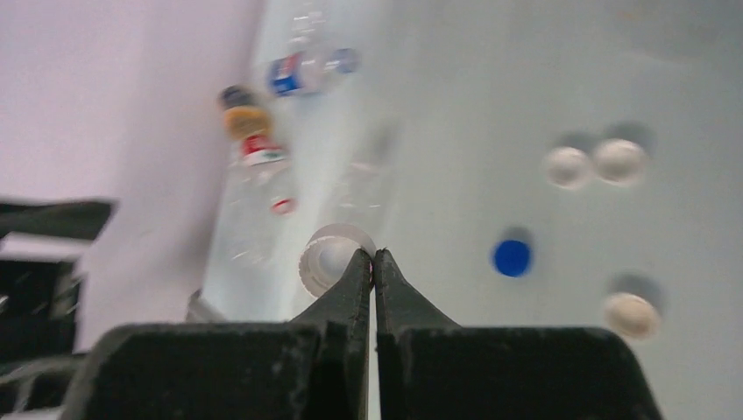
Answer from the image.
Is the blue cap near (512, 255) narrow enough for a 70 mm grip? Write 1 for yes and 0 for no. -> 1
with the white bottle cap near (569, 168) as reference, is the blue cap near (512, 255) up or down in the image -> Down.
